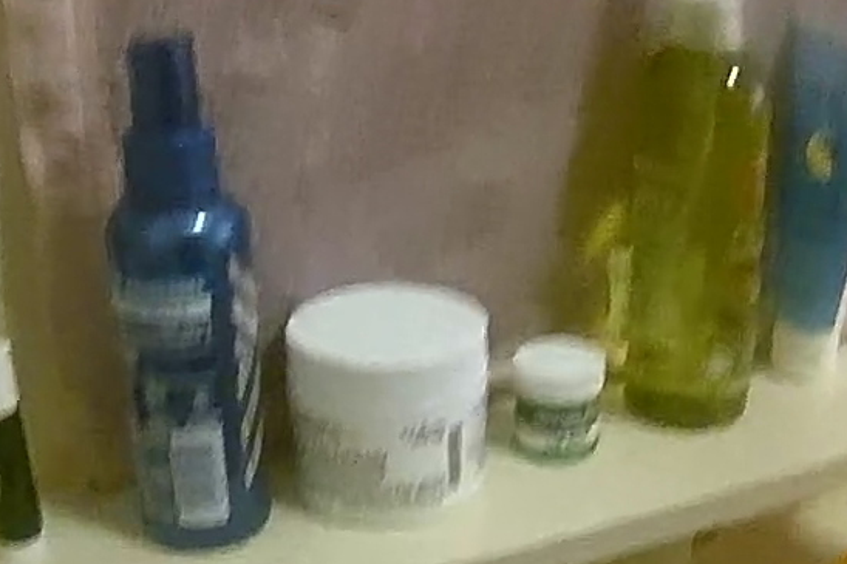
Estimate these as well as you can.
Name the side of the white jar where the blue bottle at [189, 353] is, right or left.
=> Left
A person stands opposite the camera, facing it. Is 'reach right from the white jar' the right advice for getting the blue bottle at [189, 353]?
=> Yes
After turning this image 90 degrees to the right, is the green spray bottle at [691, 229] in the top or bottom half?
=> Bottom
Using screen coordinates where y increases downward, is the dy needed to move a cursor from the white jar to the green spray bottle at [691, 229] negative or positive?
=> Negative
